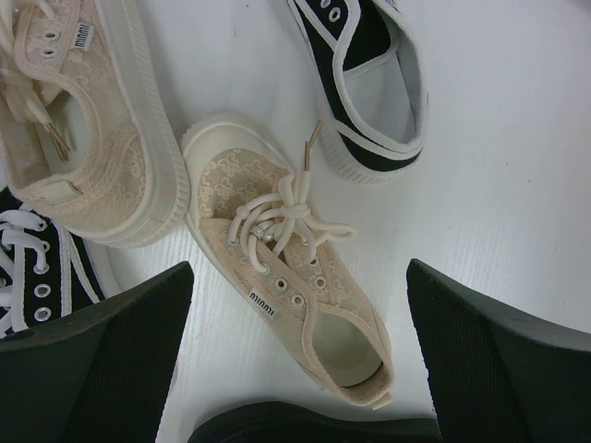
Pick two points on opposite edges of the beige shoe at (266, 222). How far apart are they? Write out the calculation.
Actual size ≈ 23.6 cm
Endpoints: (205, 121), (378, 406)
Size in pixels = √((378 − 205)² + (406 − 121)²) = 333 px
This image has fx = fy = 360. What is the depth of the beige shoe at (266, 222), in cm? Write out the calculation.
Distance = focal length × actual size ÷ size in pixels = 360 × 23.6 ÷ 333 = 25.5 cm
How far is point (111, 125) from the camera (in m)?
0.20
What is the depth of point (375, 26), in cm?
26.3
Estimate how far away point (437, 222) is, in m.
0.33
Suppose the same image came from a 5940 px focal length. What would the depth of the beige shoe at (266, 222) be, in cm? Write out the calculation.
Distance = focal length × actual size ÷ size in pixels = 5940 × 23.6 ÷ 333 = 421.0 cm
